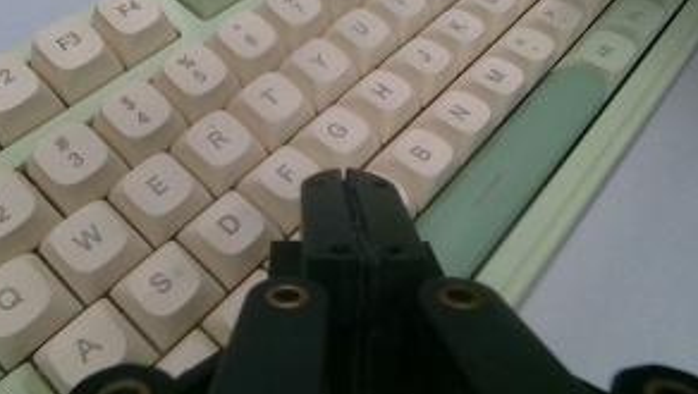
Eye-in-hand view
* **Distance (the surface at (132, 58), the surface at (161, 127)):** 27mm
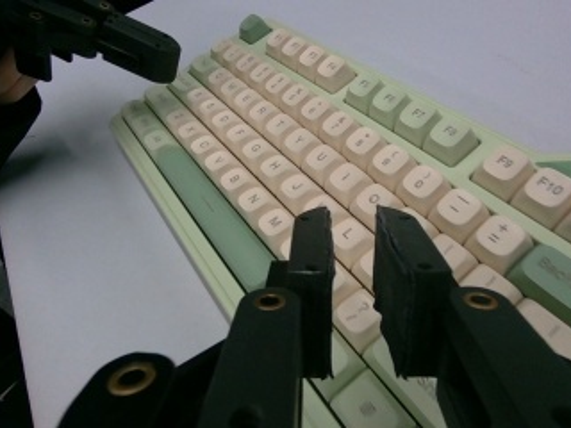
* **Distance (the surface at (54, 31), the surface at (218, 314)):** 166mm
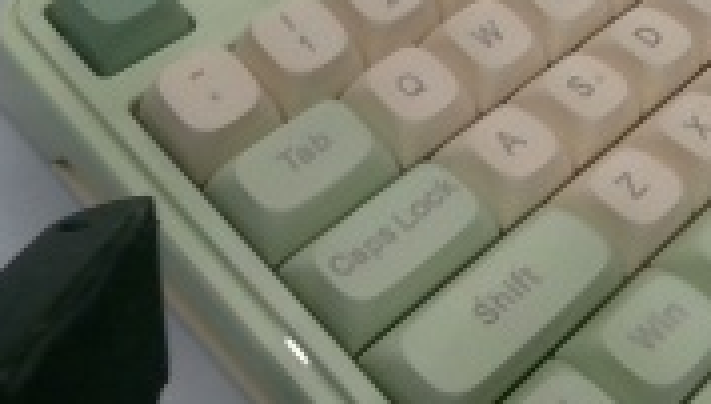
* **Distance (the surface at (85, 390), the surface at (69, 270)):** 11mm
